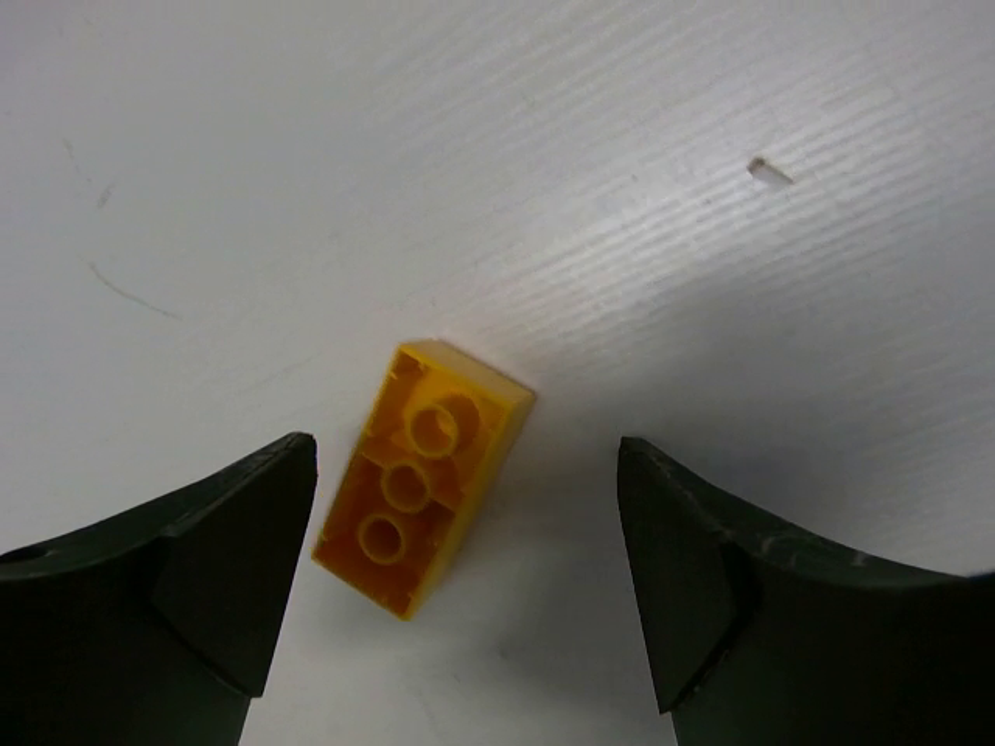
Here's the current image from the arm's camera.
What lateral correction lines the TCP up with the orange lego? Left 0.4 centimetres.
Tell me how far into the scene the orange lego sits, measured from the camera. Around 14.5 centimetres.
